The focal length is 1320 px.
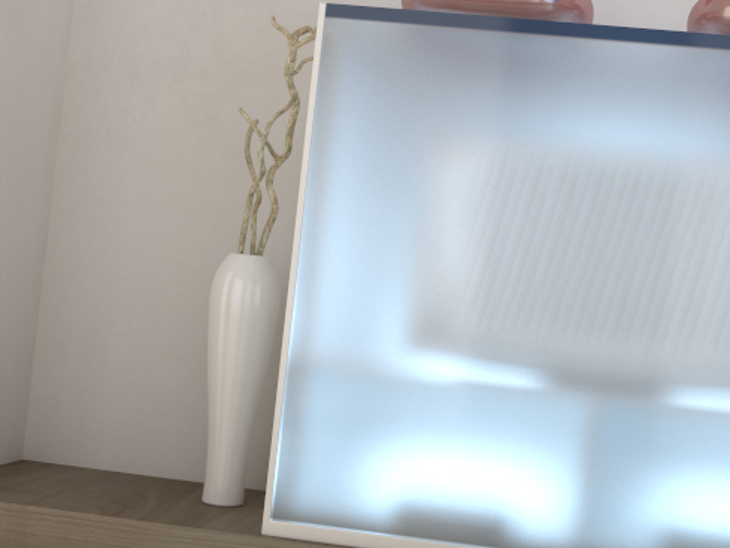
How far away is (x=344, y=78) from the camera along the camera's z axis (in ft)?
11.3

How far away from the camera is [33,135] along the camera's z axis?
4.14 meters

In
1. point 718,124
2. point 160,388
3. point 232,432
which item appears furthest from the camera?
point 160,388

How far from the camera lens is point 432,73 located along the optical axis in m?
3.41

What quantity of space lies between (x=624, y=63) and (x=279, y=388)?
47.9 inches

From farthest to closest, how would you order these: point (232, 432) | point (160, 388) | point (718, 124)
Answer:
point (160, 388) → point (232, 432) → point (718, 124)

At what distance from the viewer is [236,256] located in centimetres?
382

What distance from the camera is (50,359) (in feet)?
14.1

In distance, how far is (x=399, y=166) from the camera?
11.2 feet

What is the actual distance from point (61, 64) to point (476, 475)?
195 centimetres

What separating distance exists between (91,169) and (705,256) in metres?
2.03

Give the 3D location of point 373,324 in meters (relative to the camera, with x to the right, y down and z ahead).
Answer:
(0.02, 0.13, 3.42)

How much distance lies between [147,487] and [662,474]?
5.19 feet

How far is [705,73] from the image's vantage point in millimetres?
3279

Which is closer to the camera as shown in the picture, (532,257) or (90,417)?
(532,257)

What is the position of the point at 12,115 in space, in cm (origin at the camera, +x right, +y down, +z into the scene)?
(-104, -47, 399)

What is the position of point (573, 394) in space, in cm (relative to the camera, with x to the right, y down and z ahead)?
(53, 31, 332)

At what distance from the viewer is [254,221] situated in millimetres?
3910

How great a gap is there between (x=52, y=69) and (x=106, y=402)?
106cm

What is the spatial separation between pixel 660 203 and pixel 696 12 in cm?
60

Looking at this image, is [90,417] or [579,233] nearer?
[579,233]

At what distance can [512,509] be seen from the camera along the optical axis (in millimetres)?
3340

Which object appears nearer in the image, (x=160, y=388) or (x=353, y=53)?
(x=353, y=53)
